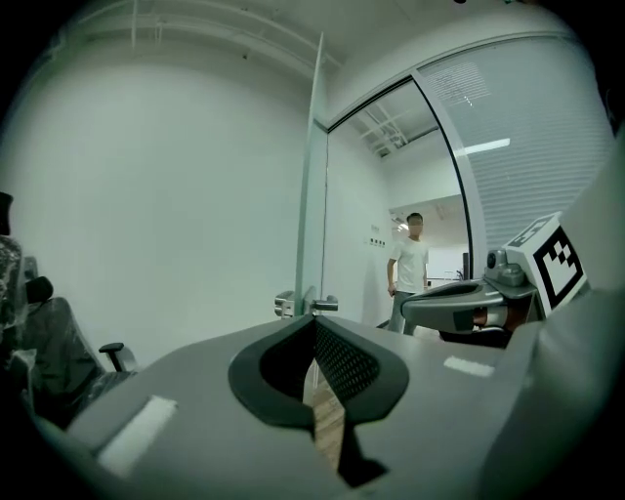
Comparing point <346, 174> and point <288, 220>, the smaller distance from the camera belongs to point <288, 220>.
Point <376, 157> lies at roughly 2.28 m from the camera.
The Euclidean distance from point <376, 157> to point <354, 318> measures 2.64 m.
distance from point <275, 236> to point <288, 220> is roughly 0.17 m
The depth of point <354, 318> is 1.63 m.
From the look of it, point <223, 306> is 0.78 m from the camera.
The camera sees point <275, 236> at a depth of 1.01 m.
